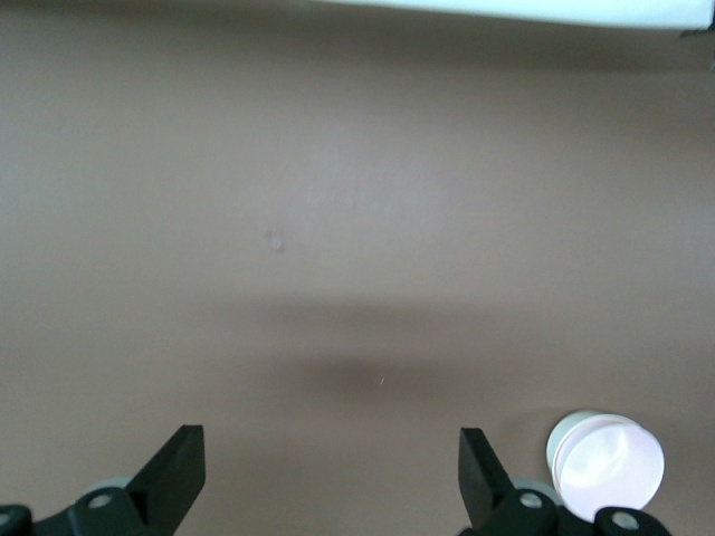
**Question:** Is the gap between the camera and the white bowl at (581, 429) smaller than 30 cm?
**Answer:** No.

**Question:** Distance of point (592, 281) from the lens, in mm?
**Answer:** 517 mm.

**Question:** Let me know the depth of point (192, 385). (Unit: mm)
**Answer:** 530 mm.

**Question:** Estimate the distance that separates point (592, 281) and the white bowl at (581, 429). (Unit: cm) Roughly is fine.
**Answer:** 17 cm.

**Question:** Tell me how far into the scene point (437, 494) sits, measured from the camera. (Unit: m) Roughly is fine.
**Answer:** 0.54 m.

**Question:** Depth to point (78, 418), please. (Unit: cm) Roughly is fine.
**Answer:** 53 cm.

